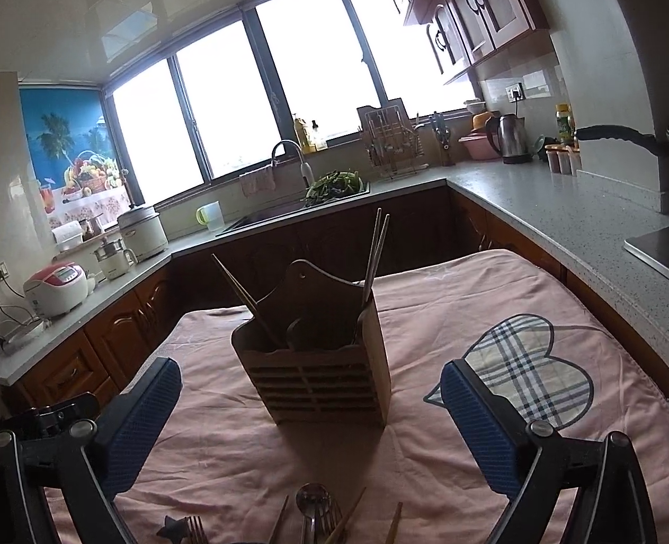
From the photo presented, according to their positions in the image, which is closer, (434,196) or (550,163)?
(550,163)

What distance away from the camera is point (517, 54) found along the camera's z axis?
3.011ft

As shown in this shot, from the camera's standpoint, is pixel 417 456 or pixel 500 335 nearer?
pixel 417 456

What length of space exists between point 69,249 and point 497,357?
201.4 cm

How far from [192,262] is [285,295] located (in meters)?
1.415

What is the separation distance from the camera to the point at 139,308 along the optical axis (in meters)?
1.297

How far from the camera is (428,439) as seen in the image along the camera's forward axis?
29.7cm

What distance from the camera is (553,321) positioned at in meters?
0.373

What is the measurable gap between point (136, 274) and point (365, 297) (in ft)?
4.693

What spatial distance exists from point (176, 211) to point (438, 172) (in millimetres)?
1773

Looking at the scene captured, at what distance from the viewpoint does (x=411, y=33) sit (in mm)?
1686

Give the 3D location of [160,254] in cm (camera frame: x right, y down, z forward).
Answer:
(-98.8, -10.0, 167.6)

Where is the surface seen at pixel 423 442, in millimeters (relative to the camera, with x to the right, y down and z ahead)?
(94, 175, 296)

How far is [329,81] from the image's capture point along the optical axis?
1.884 metres

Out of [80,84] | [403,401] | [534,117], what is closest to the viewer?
[403,401]

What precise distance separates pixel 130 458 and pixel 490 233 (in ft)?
3.314

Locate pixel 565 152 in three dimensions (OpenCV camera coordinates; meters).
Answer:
(0.774, -0.382, 0.824)

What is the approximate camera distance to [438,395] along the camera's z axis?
13.80 inches

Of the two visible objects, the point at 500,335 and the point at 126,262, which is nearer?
the point at 500,335

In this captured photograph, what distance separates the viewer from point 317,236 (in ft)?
4.876

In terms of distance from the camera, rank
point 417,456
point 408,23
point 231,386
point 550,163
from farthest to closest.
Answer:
point 408,23
point 550,163
point 231,386
point 417,456

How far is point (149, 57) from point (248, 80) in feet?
2.921

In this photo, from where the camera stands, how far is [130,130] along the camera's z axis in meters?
2.081
